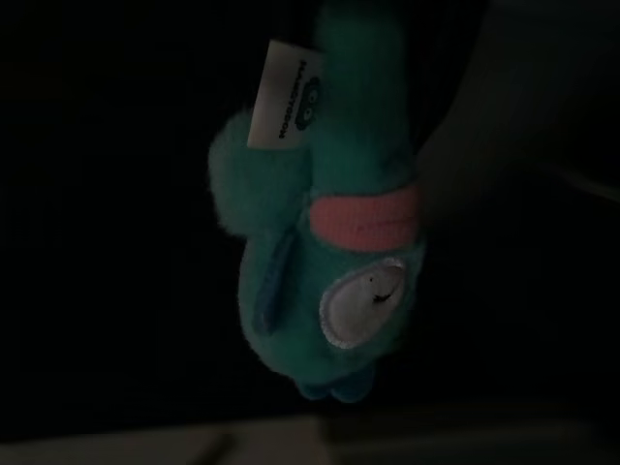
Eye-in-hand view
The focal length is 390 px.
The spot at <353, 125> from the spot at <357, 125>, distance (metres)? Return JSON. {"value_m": 0.001}
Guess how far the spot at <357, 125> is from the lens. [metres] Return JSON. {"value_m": 0.082}
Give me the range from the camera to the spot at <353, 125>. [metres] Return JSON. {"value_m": 0.082}
